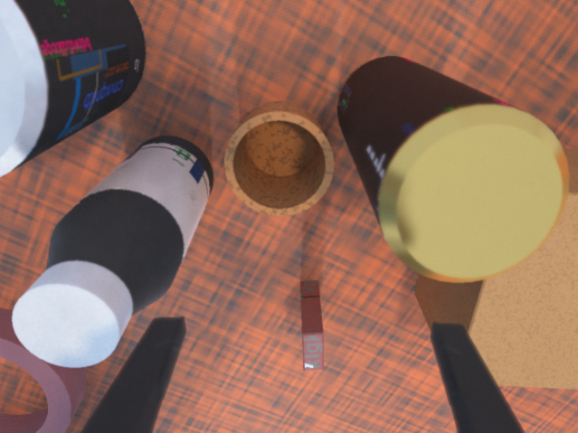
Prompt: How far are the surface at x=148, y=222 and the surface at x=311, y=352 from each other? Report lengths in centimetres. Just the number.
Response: 12

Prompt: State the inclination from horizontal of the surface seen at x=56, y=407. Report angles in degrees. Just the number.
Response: 0

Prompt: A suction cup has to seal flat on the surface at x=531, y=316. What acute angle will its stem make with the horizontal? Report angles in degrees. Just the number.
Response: 90

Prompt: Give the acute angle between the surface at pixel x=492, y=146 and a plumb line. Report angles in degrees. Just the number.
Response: 90

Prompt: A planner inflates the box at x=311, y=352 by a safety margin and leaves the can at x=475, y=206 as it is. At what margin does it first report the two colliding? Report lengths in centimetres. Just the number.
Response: 9

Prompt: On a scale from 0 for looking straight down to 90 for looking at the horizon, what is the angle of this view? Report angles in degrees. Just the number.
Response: 24

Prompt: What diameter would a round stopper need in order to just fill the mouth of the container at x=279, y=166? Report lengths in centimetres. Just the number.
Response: 4

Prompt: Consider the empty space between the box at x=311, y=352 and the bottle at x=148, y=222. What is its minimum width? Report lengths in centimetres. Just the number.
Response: 8

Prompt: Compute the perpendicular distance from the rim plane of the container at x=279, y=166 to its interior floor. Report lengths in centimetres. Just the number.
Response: 4

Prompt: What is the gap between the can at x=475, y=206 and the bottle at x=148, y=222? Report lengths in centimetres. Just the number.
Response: 7

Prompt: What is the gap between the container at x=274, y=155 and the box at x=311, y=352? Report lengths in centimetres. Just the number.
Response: 6

